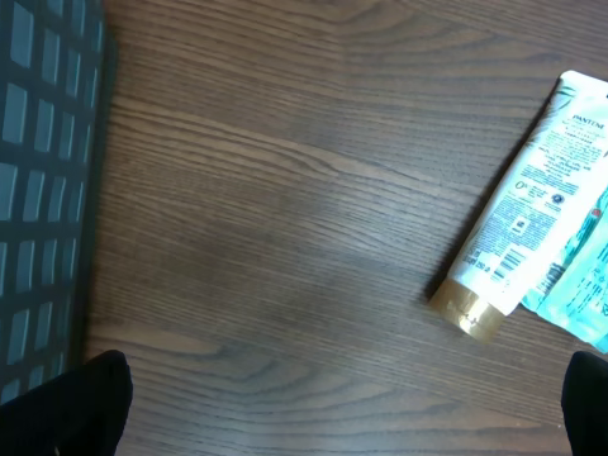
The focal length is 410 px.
**What's the straight distance from pixel x=147, y=142 over to pixel x=79, y=381 in mm?**
approx. 265 mm

**What depth would a depth sensor at the camera report for the grey basket seen at x=9, y=190 in mm?**
approx. 205 mm

**In this picture, how far from the camera is the gold cap seen at x=470, y=309 in mm?**
approx. 262 mm

**Is pixel x=79, y=381 more than 60 mm from where the picture was taken?**
yep

